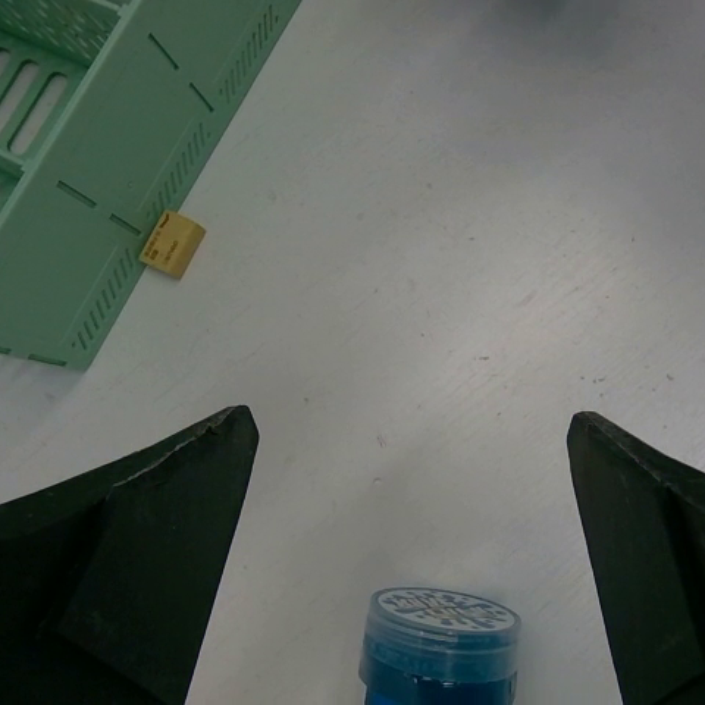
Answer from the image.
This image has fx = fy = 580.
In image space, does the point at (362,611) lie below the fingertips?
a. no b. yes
b
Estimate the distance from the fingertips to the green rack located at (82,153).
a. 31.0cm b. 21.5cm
b
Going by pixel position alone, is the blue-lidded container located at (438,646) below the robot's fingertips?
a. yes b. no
a
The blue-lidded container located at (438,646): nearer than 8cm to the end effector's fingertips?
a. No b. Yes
a
